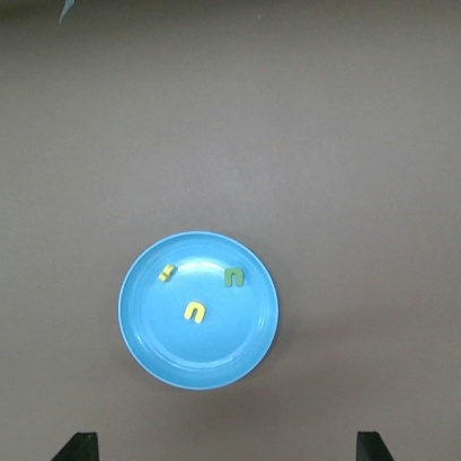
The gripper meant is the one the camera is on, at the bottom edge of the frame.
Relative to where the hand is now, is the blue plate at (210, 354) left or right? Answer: left
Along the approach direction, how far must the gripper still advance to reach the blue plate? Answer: 39.1 cm
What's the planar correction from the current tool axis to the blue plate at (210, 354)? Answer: left 5.0 cm, then down 7.4 cm
